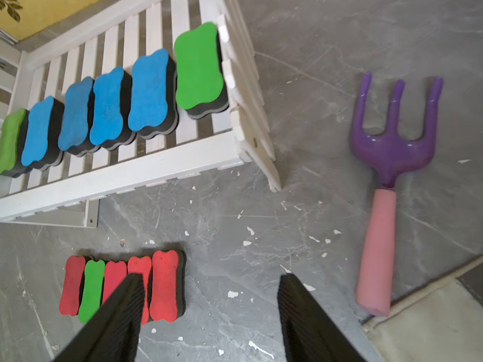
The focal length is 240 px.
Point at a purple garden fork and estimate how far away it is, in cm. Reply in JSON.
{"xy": [395, 156], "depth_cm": 24.2}
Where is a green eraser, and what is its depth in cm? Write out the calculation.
Position in the image: (7, 166)
Edge pixels: (10, 114), (10, 176)
Apparent span = 176 - 114 = 62 px
True span: about 7.0 cm
Distance from the camera = focal length * true span / apparent span = 240 * 7.0 / 62 = 27.1 cm
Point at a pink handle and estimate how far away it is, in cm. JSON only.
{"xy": [374, 291], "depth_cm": 20.7}
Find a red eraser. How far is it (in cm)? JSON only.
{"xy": [69, 304], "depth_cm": 33.2}
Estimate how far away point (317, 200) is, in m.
0.27
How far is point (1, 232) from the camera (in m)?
0.46
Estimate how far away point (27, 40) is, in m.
0.66
